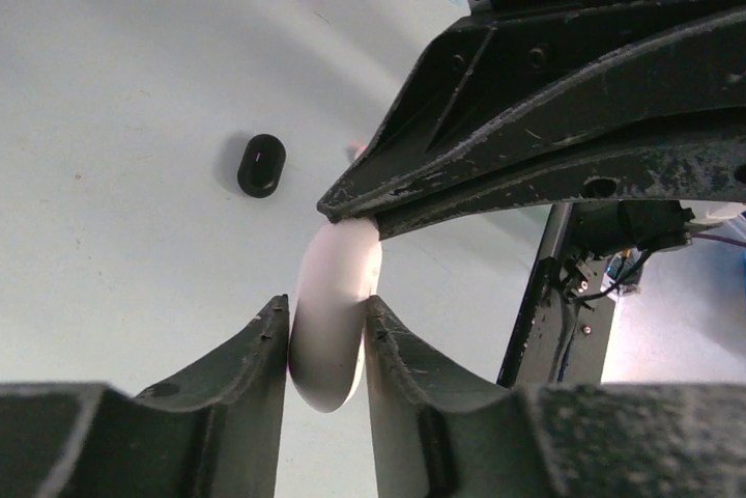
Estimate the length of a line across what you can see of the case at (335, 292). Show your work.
Real span ~ 6.1 cm
Endpoints: (315, 409), (349, 219)
Apparent span = sqrt((349 - 315)**2 + (409 - 219)**2) = 193 px
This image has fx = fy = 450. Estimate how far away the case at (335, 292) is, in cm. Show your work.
Depth = focal length * real span / apparent span = 450 * 6.1 / 193 = 14.2 cm
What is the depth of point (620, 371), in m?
0.562
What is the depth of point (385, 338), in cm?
10.5
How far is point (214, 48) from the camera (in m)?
0.463
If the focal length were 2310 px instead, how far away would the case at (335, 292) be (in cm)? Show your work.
Depth = focal length * real span / apparent span = 2310 * 6.1 / 193 = 73.0 cm
